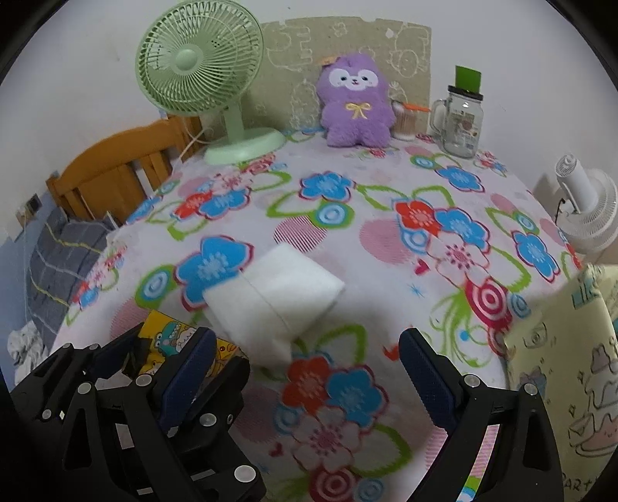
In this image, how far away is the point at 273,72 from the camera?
39.5 centimetres

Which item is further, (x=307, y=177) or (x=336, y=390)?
(x=307, y=177)

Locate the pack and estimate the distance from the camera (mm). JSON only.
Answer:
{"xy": [166, 331], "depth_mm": 122}

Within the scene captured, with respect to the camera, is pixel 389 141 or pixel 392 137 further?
pixel 392 137

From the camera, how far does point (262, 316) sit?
144 millimetres

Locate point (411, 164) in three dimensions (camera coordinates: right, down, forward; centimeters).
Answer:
(16.5, -15.9, 32.9)

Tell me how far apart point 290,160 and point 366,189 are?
15.3 centimetres

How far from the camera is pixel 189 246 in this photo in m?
0.240

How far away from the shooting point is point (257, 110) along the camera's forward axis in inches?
18.43

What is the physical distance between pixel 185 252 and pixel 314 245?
138 mm

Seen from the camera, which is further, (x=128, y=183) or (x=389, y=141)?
(x=128, y=183)

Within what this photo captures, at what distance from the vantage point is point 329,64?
0.340m

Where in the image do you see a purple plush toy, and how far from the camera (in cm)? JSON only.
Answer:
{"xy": [357, 104], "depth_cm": 33.8}

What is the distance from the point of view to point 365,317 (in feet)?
0.548

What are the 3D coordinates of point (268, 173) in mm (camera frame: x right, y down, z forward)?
(-58, -139, 339)

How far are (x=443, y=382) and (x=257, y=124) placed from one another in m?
0.597

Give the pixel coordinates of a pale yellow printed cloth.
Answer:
(571,386)

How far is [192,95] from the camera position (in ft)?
0.858

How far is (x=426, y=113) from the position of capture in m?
0.420

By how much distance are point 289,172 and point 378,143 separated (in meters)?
0.177
